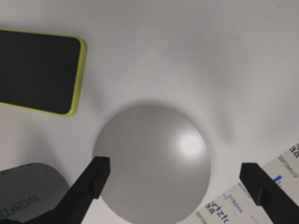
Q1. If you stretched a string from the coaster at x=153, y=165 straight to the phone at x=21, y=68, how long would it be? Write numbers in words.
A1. Six inches

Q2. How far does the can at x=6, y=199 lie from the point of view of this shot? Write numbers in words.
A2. Five inches

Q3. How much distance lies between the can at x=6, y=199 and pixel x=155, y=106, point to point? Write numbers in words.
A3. Four inches

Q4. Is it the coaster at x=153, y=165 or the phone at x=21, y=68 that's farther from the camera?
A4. The phone

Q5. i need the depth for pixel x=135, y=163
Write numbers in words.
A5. Six inches

